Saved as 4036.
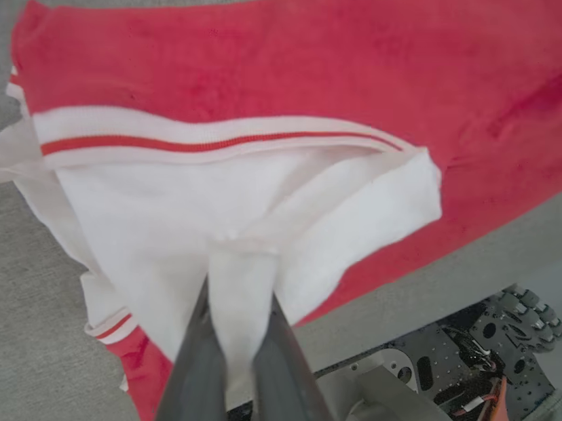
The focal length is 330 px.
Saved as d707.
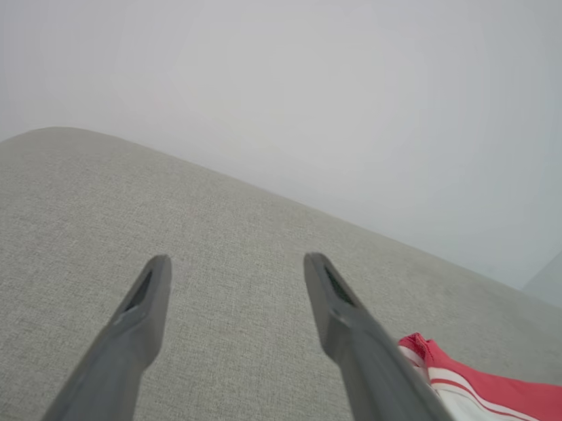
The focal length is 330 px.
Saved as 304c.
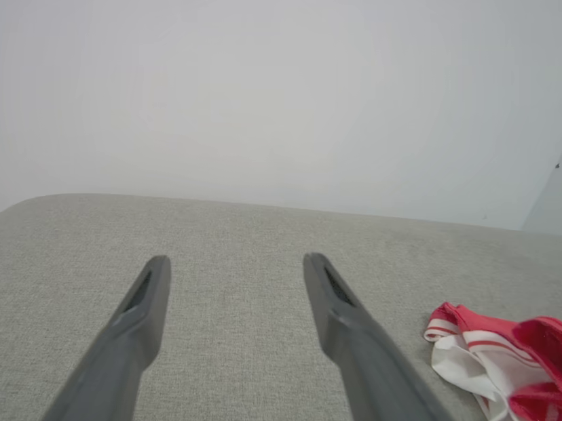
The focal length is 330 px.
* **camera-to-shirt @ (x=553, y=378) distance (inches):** 9
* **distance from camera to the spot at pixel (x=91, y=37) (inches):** 20
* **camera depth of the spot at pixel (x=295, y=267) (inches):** 14
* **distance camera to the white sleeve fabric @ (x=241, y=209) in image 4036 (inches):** 6
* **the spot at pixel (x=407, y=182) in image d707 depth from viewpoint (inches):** 28
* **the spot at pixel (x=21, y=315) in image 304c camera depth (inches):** 10
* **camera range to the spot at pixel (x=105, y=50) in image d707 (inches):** 22
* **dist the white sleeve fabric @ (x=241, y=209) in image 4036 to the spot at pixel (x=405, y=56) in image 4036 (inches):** 5
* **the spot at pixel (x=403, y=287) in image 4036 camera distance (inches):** 9
